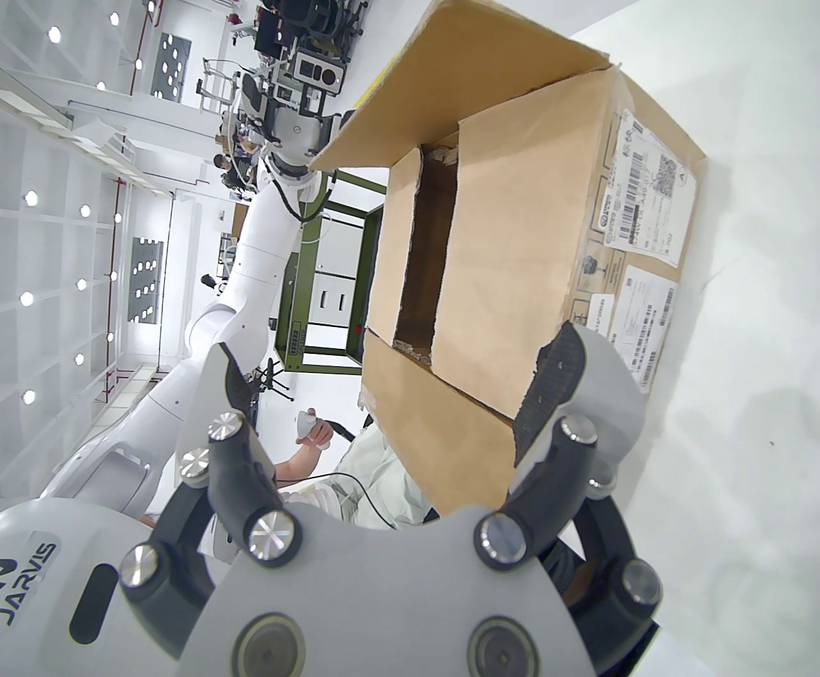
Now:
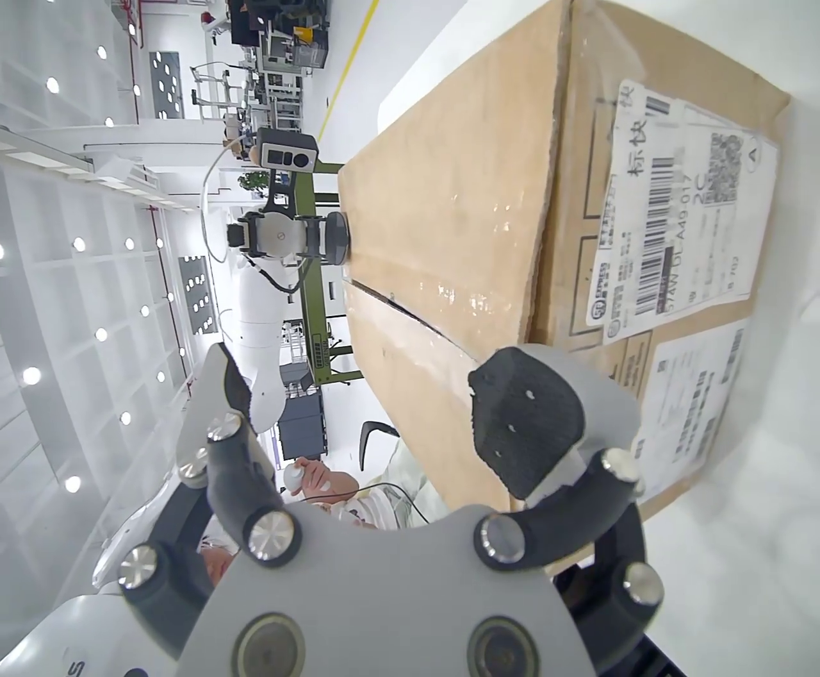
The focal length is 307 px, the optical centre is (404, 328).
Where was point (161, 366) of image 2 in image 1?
[83, 348]
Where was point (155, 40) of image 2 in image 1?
[172, 23]
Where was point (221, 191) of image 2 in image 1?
[199, 182]
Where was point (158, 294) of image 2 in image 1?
[100, 270]
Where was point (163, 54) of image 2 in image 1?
[175, 38]
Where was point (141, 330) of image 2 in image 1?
[72, 304]
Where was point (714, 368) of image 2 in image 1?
[656, 308]
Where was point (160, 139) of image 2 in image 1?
[150, 116]
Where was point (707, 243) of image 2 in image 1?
[654, 214]
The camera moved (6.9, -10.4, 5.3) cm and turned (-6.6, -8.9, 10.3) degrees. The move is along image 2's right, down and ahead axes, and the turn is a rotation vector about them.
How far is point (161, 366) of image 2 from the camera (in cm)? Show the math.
Match in image 1: (83, 348)
Lens distortion: too large to triangulate
Estimated depth ≈ 631.5 cm
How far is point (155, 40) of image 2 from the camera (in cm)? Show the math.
Match in image 1: (172, 23)
Lens distortion: too large to triangulate
Estimated depth ≈ 460.3 cm
